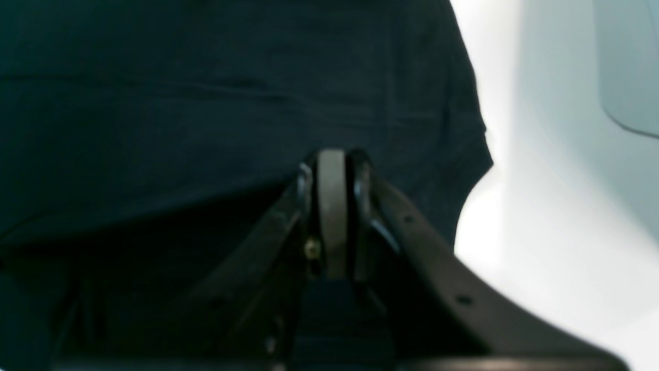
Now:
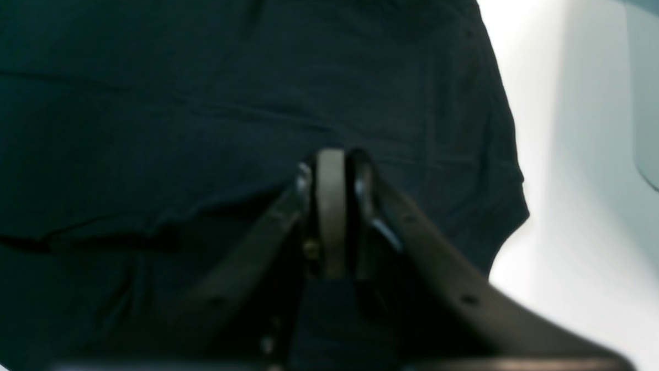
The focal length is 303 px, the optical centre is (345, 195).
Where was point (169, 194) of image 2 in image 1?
[131, 176]
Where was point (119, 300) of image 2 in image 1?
[89, 282]
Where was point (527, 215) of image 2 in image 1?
[491, 164]
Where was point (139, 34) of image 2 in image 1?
[91, 22]
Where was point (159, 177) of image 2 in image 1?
[120, 161]
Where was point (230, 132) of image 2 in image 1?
[188, 110]
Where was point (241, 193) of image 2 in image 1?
[202, 169]
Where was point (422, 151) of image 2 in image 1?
[382, 111]
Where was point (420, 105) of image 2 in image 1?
[378, 66]
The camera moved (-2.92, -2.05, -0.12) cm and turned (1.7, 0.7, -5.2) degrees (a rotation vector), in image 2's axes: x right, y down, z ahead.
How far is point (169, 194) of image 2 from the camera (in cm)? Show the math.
Match in image 1: (131, 176)
Lens distortion: small
Without the rotation = (131, 176) rotated by (-1.7, -0.7, 5.2) degrees = (128, 165)
Parallax in x = 128 - 169 = -41 px
Pixels from centre = 128 - 345 = -217 px
Depth = (focal length * move right - pixels from centre * move ahead) / parallax = (303 * (-2.92) - (-217) * (-0.12)) / (-41) = (-884.76 - 26.04) / (-41) = -910.8 / (-41) = 22.2 cm
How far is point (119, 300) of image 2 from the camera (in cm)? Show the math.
Match in image 1: (89, 282)
Lens distortion: small
Without the rotation = (89, 282) rotated by (-1.7, -0.7, 5.2) degrees = (73, 269)
Parallax in x = 73 - 119 = -46 px
Pixels from centre = 73 - 345 = -272 px
Depth = (focal length * move right - pixels from centre * move ahead) / parallax = (303 * (-2.92) - (-272) * (-0.12)) / (-46) = (-884.76 - 32.64) / (-46) = -917.4 / (-46) = 19.9 cm
